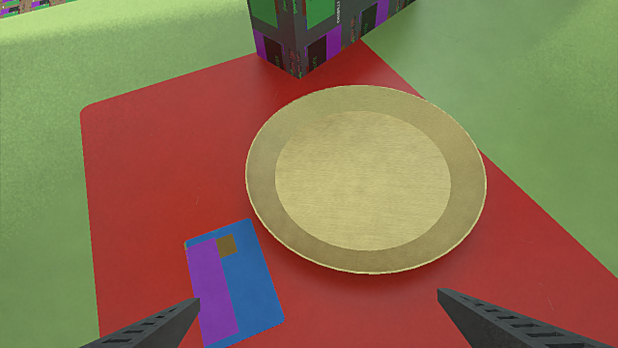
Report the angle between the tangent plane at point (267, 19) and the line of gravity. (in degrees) 0°.
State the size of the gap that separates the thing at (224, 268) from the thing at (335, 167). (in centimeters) 1.7 centimetres.
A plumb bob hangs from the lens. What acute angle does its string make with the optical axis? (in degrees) 37°.
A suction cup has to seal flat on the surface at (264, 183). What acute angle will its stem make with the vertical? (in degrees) 32°.
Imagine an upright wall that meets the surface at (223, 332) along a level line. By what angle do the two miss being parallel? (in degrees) 90°.
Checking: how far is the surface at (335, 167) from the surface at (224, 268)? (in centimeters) 12.2 centimetres.
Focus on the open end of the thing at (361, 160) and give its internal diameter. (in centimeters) 19.1 centimetres.
